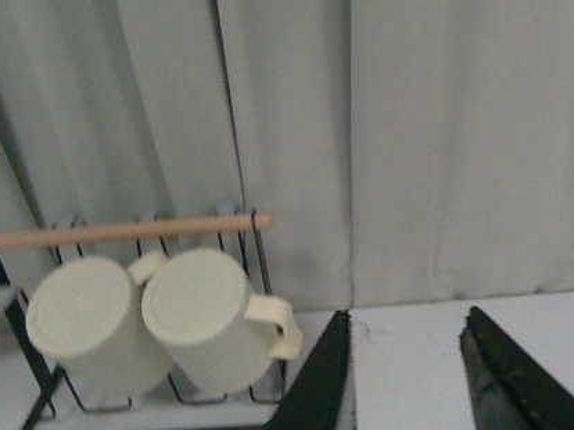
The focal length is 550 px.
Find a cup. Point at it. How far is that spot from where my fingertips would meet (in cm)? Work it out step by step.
Where the fingertips would meet: at (382, 319), depth ≈ 10.0 cm
Cup: at (222, 333), depth ≈ 36.9 cm
Ahead = object depth − fingertip depth = 36.9 − 10.0 = 26.9 cm
Right of the fingertips ≈ -8.6 cm
Down from the fingertips ≈ 7.0 cm
Total distance = √(ahead² + right² + down²) = √(26.9² + (-8.6)² + 7.0²) = 29.1 cm
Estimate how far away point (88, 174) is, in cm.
45.9
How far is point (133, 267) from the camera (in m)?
0.405
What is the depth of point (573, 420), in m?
0.069
